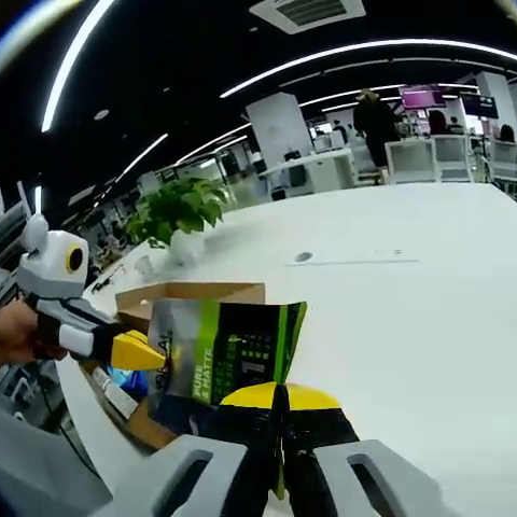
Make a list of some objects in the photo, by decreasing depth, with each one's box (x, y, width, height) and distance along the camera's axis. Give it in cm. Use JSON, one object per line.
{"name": "gray office chair", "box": [351, 142, 30, 43], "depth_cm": 265.3}
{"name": "gray office chair", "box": [433, 135, 41, 48], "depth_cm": 152.7}
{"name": "gray office chair", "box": [386, 139, 55, 45], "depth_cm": 151.3}
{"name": "green potted plant", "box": [126, 178, 101, 85], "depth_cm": 63.5}
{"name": "brown cardboard box", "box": [82, 282, 183, 167], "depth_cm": 44.1}
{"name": "blue plastic package", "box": [108, 366, 41, 34], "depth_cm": 27.2}

